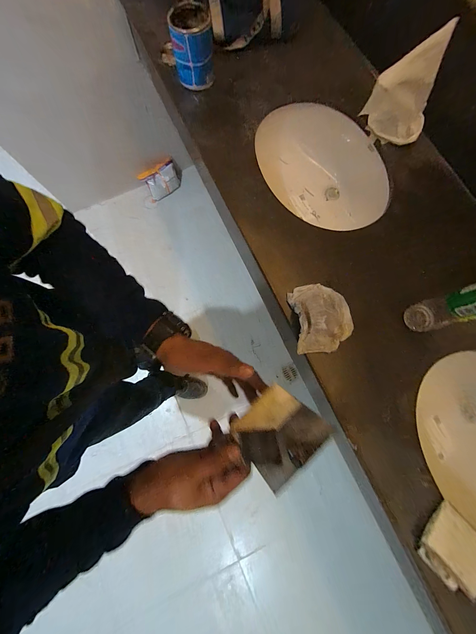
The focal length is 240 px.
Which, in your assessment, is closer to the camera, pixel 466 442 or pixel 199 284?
pixel 466 442

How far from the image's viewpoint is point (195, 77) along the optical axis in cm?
65.3

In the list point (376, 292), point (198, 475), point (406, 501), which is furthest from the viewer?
point (376, 292)

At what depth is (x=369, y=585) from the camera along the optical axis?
1026mm

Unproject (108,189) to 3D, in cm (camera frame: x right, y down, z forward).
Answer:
(-80.9, -79.4, 150.4)

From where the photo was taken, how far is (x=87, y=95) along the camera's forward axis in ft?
3.77

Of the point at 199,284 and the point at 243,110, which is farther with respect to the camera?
the point at 199,284

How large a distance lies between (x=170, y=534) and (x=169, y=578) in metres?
0.17

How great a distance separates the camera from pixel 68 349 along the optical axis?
309 millimetres

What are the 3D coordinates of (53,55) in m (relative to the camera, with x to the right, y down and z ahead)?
(-0.760, -1.080, 0.992)

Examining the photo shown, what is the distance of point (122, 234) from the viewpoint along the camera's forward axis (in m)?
1.44

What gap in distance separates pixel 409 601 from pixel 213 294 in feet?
5.19

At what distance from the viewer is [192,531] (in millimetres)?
1267

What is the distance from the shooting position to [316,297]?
546 mm

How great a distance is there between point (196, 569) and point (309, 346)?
1299 millimetres

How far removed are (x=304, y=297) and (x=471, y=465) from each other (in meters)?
0.64

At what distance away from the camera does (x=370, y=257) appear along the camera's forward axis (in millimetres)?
601

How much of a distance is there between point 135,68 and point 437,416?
1.74 meters

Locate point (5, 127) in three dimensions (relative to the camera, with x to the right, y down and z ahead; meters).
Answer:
(-1.057, -0.862, 1.096)

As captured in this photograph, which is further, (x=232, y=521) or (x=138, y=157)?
(x=138, y=157)

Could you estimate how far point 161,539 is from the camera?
4.154 ft

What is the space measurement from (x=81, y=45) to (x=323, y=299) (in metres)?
1.42

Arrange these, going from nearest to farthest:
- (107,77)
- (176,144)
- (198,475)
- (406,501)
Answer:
(198,475) < (406,501) < (107,77) < (176,144)
